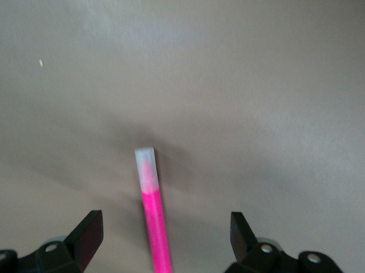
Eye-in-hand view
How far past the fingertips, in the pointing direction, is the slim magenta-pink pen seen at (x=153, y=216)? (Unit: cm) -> about 2.2cm
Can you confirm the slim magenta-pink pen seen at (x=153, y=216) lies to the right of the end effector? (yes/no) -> no
